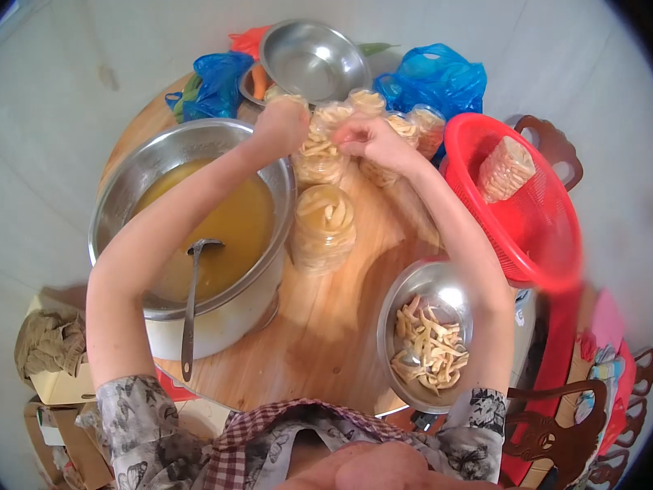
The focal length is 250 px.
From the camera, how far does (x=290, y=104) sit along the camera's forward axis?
0.976 feet

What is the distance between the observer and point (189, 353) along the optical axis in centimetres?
23.2

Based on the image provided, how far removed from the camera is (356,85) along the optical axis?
0.596 m

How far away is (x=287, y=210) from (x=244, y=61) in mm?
576

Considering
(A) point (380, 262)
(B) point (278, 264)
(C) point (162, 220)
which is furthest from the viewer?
(A) point (380, 262)

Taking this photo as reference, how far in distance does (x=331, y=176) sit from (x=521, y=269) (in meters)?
0.356

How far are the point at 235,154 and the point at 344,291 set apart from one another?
0.313 meters

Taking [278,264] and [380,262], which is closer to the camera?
[278,264]

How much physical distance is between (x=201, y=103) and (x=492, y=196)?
30.28 inches

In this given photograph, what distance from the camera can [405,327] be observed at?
0.432m

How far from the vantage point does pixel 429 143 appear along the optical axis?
1.685 ft

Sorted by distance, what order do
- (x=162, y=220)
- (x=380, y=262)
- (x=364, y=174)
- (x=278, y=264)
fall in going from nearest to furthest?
(x=162, y=220), (x=278, y=264), (x=380, y=262), (x=364, y=174)

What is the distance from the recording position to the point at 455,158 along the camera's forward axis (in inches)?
14.53

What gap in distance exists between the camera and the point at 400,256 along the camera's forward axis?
505 millimetres

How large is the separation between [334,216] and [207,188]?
172mm

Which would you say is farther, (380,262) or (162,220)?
(380,262)

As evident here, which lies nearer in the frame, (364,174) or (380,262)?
(380,262)

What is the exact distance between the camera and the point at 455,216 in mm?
298

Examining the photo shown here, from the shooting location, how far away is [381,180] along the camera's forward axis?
0.553 meters

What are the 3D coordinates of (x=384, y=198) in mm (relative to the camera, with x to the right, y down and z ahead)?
(135, -106, 562)

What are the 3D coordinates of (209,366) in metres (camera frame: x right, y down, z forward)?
(-0.208, 0.220, 0.378)

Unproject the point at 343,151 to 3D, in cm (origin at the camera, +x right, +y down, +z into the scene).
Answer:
(2.8, -14.3, 36.5)

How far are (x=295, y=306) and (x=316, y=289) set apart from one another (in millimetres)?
51
